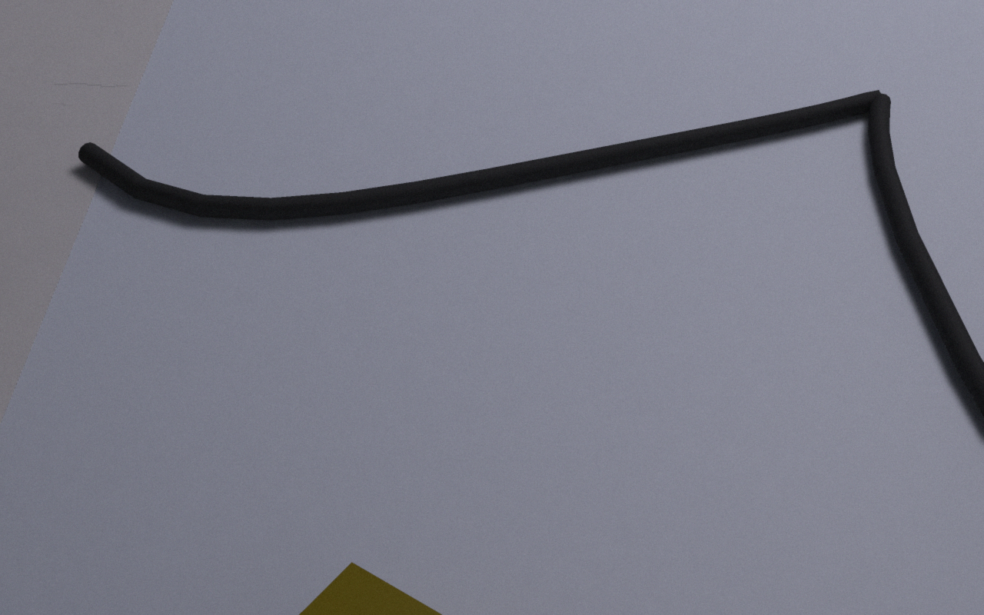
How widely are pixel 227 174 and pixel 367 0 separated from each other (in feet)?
0.31

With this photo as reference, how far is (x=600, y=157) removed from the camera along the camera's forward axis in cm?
30.3

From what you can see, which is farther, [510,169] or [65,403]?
[510,169]

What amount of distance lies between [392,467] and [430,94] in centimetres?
13.0

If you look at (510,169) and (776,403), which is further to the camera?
(510,169)

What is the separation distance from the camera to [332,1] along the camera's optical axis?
371mm

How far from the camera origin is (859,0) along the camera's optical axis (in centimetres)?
38.3

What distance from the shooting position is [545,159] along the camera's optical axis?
0.30 m

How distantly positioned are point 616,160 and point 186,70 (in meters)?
0.12

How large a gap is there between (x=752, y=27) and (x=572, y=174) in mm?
96

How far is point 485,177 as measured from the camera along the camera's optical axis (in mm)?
295

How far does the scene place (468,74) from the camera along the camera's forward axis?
341mm

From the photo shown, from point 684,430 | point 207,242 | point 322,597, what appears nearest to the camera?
point 322,597

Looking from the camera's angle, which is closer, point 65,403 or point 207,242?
point 65,403

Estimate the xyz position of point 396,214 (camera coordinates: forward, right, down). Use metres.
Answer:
(0.290, -0.021, -0.020)

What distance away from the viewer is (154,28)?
0.35 m

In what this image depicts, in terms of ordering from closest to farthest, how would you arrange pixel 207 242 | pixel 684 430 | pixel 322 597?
pixel 322 597 → pixel 684 430 → pixel 207 242

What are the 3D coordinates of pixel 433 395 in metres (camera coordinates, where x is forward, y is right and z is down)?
(0.245, -0.011, 0.016)

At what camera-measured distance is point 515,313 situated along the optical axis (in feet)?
0.87

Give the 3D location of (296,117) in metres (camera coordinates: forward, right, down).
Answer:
(0.321, -0.048, -0.046)

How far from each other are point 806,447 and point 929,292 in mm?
52

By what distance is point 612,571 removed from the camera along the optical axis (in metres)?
0.21

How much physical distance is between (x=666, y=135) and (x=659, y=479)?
0.352 ft
